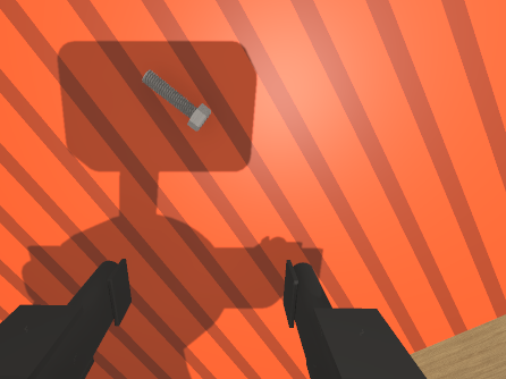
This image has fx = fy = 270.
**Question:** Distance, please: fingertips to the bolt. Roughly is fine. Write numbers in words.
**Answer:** seven centimetres

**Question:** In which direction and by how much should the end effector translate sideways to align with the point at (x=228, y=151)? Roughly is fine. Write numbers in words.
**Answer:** right: one centimetre

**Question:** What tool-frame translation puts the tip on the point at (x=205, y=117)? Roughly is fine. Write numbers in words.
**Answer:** left: zero centimetres, up: six centimetres, forward: two centimetres

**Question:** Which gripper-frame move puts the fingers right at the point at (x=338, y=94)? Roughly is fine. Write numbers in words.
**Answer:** right: six centimetres, up: seven centimetres, forward: three centimetres

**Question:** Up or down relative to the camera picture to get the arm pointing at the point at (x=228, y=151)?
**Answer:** up

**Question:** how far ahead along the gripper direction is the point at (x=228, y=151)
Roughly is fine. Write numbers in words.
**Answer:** three centimetres

